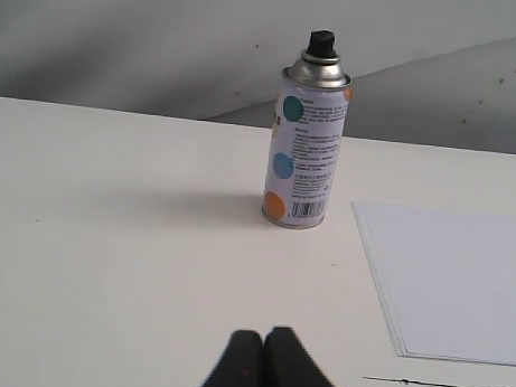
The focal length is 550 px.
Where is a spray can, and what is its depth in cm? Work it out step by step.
Position in the image: (316, 94)
Opposite edges: (287, 226), (327, 31)
Size in pixels = √((327 - 287)² + (226 - 31)²) = 199 px
Physical size ≈ 16.9 cm
Distance = focal length · physical size / size in pixels = 550 · 16.9 / 199 = 46.7 cm
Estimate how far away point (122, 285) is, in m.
0.413
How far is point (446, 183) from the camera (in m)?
0.611
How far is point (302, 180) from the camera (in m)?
0.481
